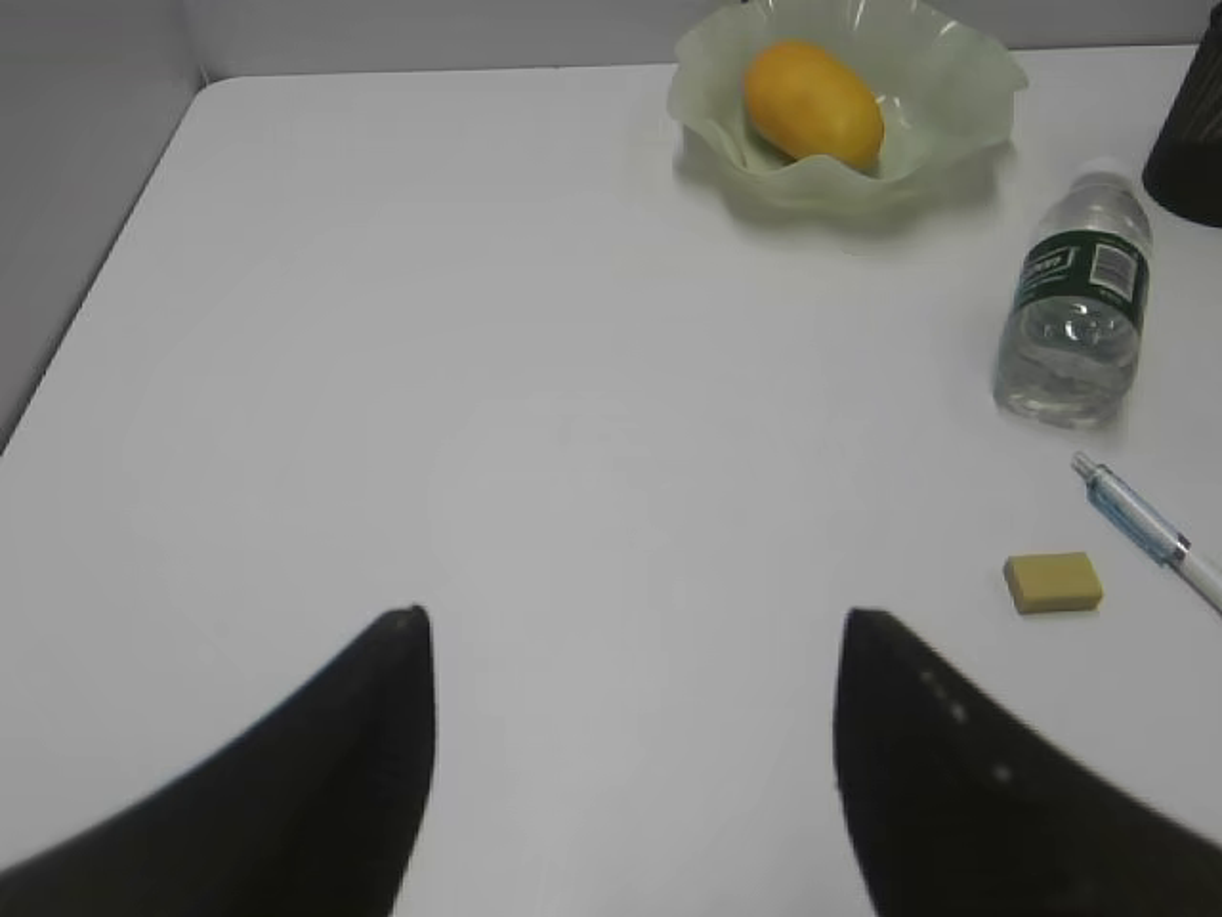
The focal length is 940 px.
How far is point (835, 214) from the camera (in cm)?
56.3
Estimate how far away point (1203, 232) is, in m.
0.542
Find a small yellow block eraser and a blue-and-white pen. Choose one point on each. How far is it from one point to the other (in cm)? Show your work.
Small yellow block eraser: pixel (1051, 583), depth ≈ 38.2 cm
Blue-and-white pen: pixel (1146, 537), depth ≈ 40.3 cm
Gap across the image ≈ 5.3 cm
Depth gap = 40.3 - 38.2 = 2.1 cm
Distance = sqrt(gap across the image^2 + depth gap^2) = sqrt(5.3^2 + 2.1^2) = 5.7 cm
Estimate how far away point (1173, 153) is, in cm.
54.7
